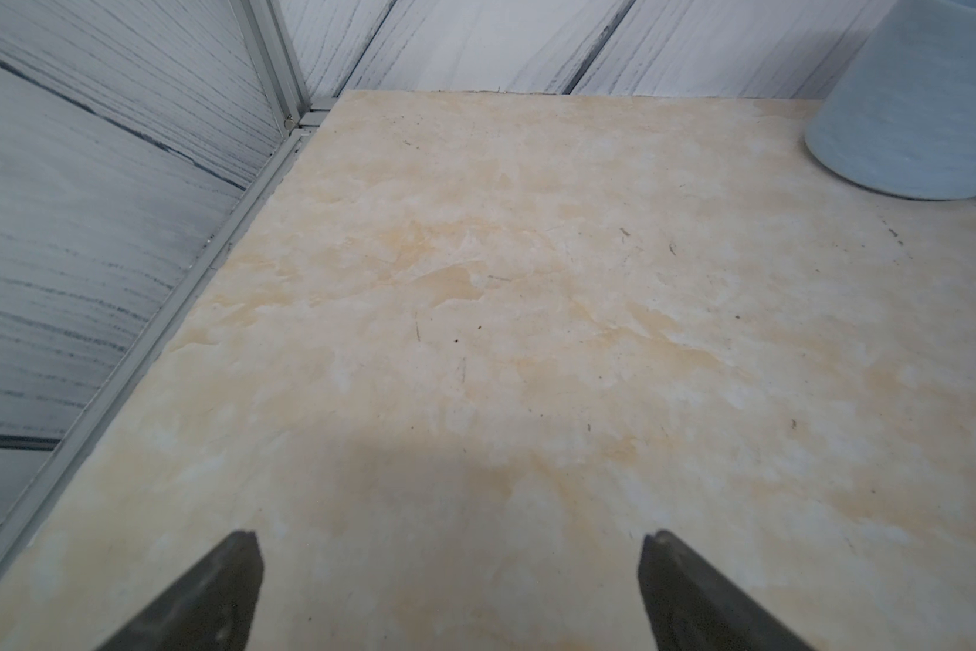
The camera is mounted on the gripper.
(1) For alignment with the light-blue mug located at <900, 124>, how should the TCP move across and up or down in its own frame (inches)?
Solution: The sideways and vertical offset from the gripper's axis to the light-blue mug located at <900, 124> is 10.4 in to the right and 3.1 in up.
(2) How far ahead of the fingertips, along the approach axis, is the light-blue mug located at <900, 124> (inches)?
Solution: The light-blue mug located at <900, 124> is 7.3 in ahead.
